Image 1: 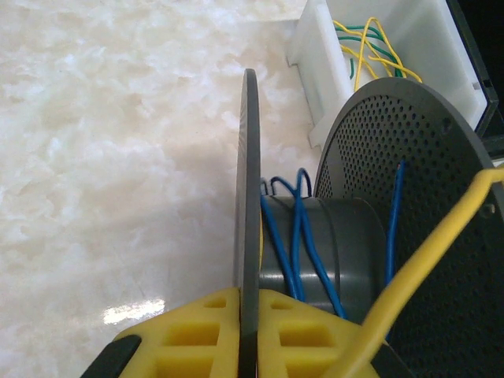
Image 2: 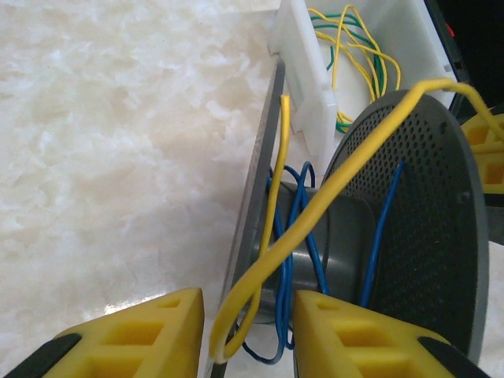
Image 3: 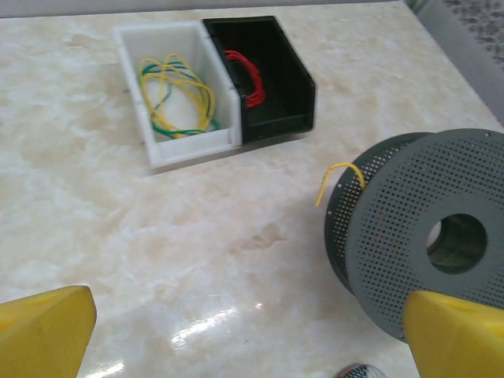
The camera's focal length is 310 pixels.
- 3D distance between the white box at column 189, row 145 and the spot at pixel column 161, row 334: 21.8 centimeters.
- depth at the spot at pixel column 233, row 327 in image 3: 34.5 centimeters.
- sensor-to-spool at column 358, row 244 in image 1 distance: 13.2 centimeters.
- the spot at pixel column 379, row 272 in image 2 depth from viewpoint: 13.6 centimeters.
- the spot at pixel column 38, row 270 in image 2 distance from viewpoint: 24.9 centimeters.
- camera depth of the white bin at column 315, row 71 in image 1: 26.9 centimeters.
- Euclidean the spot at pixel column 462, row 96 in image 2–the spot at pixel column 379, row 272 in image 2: 21.3 centimeters.
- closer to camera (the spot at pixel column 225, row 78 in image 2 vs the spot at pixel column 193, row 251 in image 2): The spot at pixel column 193, row 251 in image 2.
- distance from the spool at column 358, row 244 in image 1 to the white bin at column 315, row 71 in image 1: 18.7 centimeters.
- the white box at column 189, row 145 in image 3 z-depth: 38.5 centimeters.
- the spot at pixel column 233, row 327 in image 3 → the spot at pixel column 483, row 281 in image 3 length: 24.8 centimeters.
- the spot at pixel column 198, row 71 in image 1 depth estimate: 30.0 centimeters.
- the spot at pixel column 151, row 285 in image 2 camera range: 25.9 centimeters.
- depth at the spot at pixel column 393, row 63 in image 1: 30.5 centimeters.
